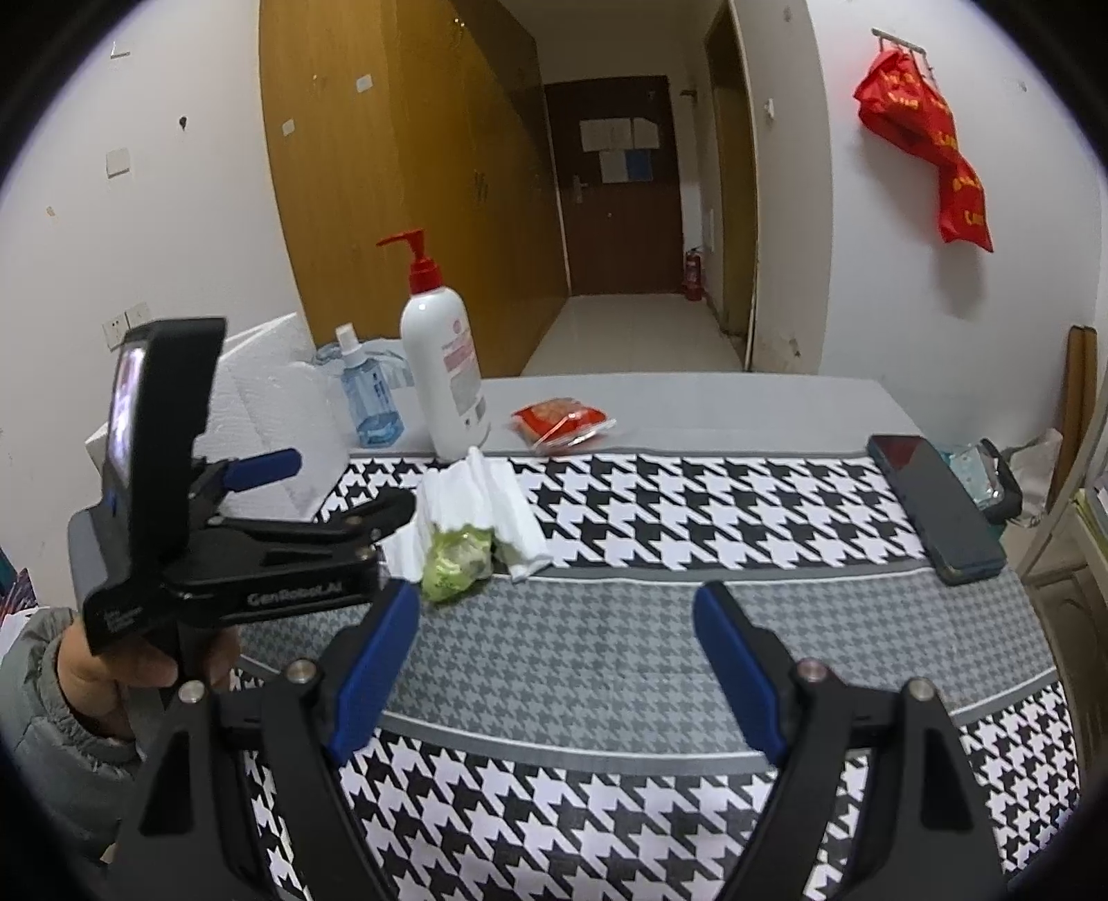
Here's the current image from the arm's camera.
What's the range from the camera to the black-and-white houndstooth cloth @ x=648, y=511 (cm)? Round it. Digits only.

28

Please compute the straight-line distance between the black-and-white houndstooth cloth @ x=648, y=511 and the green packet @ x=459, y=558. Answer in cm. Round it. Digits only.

13

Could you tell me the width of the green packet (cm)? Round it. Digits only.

4

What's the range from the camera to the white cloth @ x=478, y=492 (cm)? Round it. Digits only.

28

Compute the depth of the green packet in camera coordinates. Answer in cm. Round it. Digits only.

24

